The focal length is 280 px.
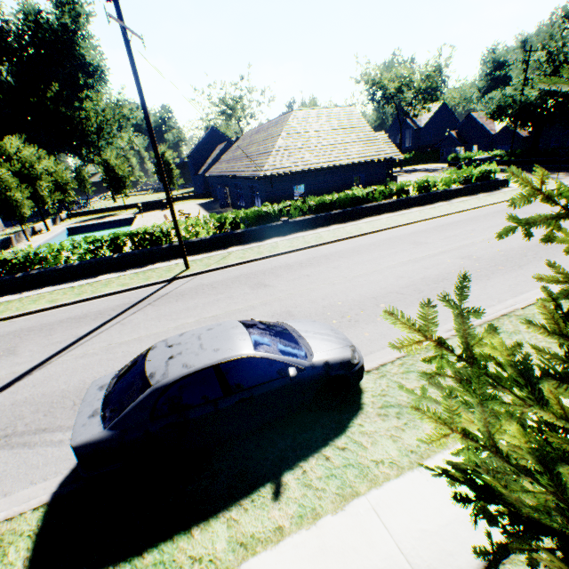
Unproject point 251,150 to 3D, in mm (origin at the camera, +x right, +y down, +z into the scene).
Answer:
(-3067, -12309, 26172)

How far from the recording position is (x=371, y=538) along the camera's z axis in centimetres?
342

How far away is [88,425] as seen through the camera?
160 inches

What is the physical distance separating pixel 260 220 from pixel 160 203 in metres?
26.7

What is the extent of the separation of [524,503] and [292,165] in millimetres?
20545

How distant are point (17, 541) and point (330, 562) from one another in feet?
13.6

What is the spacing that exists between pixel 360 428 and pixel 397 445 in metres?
0.60

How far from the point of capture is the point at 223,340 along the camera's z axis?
190 inches

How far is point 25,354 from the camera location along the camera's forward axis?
27.3ft

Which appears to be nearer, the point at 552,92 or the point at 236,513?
the point at 236,513

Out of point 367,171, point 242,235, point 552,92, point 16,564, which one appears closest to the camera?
point 16,564

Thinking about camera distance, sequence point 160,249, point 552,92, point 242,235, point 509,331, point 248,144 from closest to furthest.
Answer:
point 509,331
point 160,249
point 242,235
point 248,144
point 552,92

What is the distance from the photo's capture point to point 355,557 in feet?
10.7

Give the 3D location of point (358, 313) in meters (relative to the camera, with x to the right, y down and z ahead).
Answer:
(2.17, 0.84, 8.30)

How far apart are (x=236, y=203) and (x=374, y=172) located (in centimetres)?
1309

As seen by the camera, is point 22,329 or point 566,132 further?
point 566,132

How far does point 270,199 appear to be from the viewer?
19.7m

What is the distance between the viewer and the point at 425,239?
13.8 m

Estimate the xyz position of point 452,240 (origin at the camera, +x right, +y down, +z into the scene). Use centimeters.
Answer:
(781, -204, 1319)

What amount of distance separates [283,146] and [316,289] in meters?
14.6

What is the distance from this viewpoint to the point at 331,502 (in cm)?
381

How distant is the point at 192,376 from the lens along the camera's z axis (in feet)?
14.0

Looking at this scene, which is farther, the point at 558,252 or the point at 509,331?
the point at 558,252
